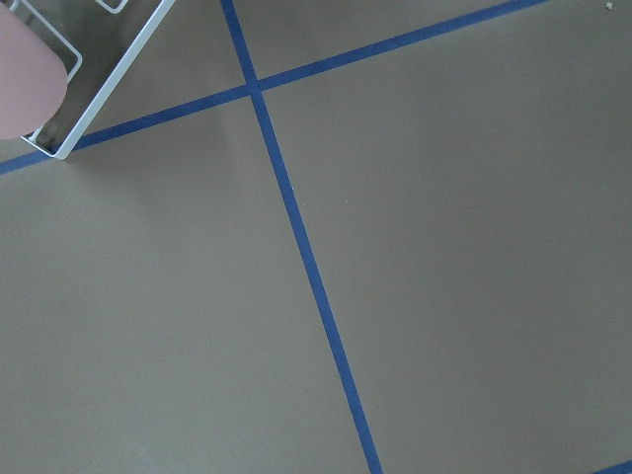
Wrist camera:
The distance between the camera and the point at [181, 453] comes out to 378 mm.
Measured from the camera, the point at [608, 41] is 386 mm away.
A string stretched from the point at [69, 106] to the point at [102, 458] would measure 293 mm.
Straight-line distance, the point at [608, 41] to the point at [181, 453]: 497 mm.
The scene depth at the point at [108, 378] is 379 mm.
